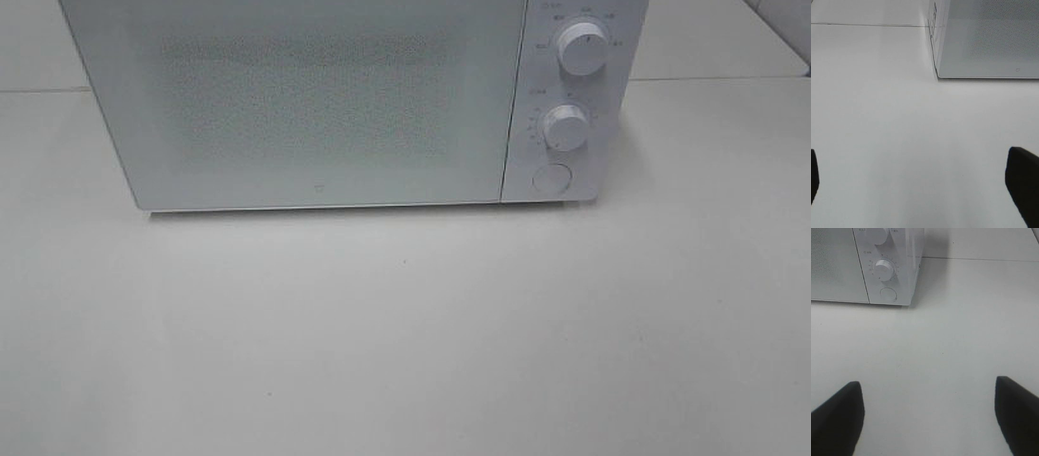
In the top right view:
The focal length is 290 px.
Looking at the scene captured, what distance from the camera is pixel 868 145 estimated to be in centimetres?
31.3

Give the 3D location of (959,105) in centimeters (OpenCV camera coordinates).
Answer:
(4.4, -1.1, 36.9)

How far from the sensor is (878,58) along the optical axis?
0.440m

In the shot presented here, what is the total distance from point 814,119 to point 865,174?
0.338ft

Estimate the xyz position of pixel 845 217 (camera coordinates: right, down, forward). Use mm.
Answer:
(-69, 91, 252)

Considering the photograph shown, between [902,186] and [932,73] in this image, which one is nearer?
[902,186]

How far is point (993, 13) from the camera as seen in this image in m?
0.332

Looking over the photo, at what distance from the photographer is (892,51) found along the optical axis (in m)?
0.457

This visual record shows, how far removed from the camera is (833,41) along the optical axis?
46.7 centimetres

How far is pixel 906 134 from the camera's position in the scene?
32.9 cm

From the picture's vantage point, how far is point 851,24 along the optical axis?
0.518m

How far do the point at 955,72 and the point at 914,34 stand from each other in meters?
0.148

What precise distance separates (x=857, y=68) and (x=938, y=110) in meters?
0.141

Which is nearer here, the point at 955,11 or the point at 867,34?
the point at 955,11

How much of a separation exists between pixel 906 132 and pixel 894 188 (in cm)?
7.5

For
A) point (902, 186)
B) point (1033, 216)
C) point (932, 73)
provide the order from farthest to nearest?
1. point (932, 73)
2. point (902, 186)
3. point (1033, 216)

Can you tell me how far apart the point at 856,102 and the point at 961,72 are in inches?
5.74

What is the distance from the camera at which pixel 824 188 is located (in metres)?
0.271

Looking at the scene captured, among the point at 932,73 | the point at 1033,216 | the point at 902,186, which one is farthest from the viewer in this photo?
the point at 932,73

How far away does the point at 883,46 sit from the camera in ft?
1.525

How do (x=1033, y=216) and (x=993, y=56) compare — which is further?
(x=993, y=56)

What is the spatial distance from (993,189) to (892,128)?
12.9 cm

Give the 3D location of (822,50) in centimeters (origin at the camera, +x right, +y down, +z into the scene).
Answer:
(-16.0, -9.8, 44.6)
